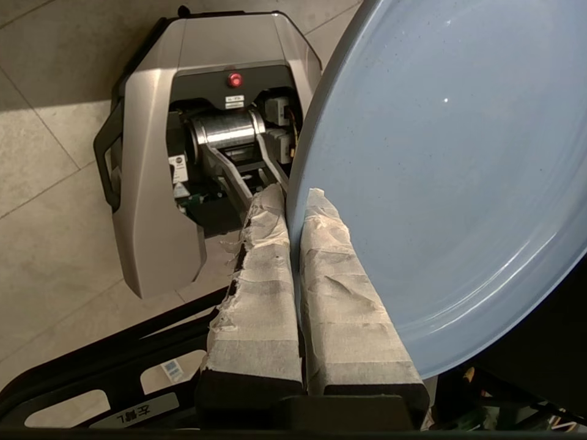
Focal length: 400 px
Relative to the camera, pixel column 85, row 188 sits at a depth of 945 mm.
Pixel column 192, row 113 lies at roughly 859 mm from the camera.
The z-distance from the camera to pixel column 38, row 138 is 851 mm.
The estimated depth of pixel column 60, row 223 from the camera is 946 mm.
